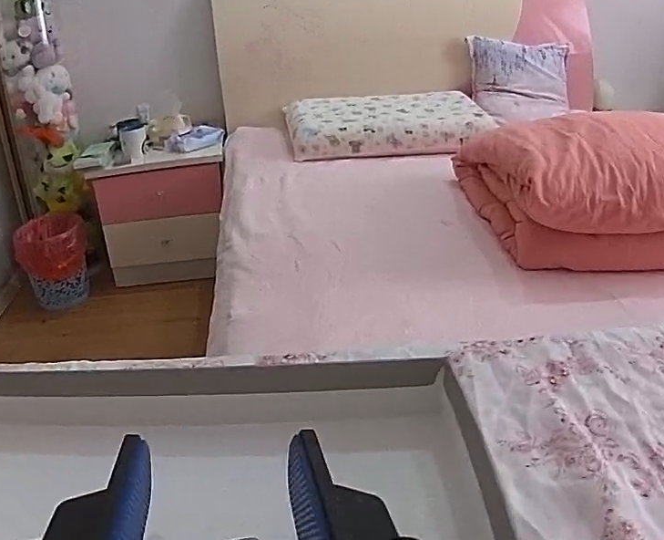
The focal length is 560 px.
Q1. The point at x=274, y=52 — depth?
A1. 194 cm

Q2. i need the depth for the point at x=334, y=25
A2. 193 cm

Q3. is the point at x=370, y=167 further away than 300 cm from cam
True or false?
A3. False

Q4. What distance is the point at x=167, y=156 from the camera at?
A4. 179 cm

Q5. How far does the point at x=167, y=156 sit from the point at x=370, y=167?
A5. 69 cm

